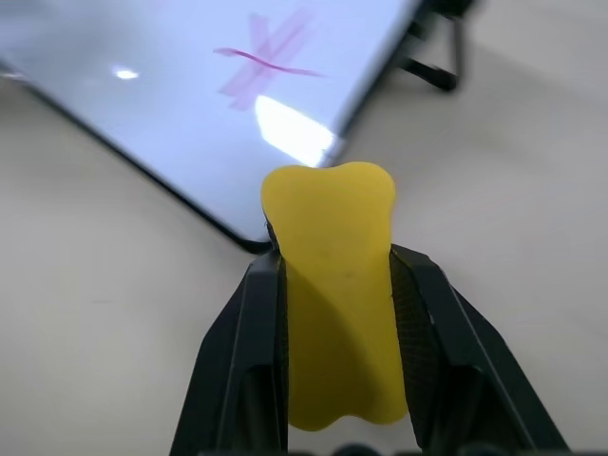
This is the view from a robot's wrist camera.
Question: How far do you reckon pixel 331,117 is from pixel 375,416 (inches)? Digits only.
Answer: 4.3

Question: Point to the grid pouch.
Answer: can't see any grid pouch

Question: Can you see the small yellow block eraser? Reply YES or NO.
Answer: YES

